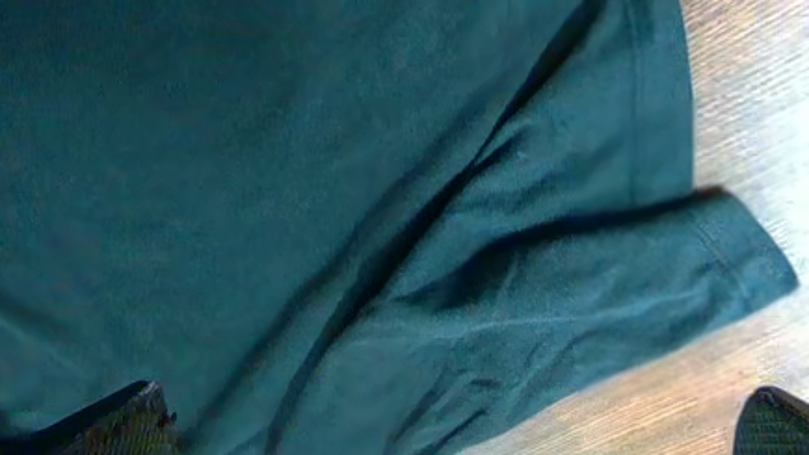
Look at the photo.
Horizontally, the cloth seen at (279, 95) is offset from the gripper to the left.
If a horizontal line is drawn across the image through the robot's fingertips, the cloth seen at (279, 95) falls above it.
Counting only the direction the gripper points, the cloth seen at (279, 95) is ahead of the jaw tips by 22 centimeters.
